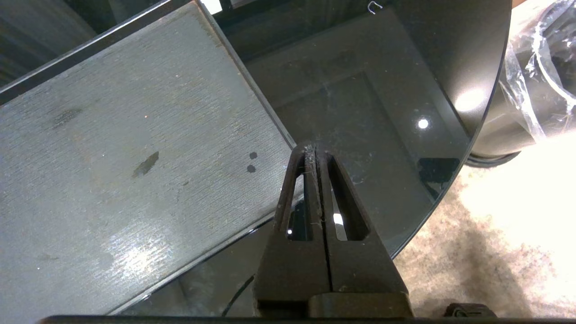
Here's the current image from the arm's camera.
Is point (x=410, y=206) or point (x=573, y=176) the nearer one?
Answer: Point (x=410, y=206)
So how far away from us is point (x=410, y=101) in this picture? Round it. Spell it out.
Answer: Twenty-nine centimetres
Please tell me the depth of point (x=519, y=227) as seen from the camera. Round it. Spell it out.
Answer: Sixty-seven centimetres
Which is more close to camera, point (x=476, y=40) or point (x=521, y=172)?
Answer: Point (x=476, y=40)
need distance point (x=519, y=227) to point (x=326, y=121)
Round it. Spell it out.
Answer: Sixty-six centimetres
